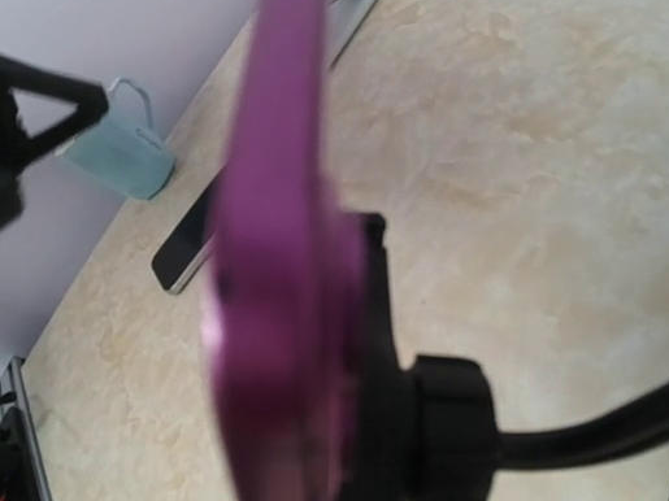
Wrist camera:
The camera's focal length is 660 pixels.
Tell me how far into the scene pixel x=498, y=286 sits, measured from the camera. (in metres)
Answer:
0.321
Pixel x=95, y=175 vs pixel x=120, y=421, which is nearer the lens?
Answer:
pixel x=120, y=421
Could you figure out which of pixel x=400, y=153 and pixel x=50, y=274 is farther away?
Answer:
pixel x=50, y=274
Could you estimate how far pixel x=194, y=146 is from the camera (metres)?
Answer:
0.704
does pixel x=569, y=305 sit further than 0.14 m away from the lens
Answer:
Yes
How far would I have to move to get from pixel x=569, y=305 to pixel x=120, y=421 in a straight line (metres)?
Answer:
0.379
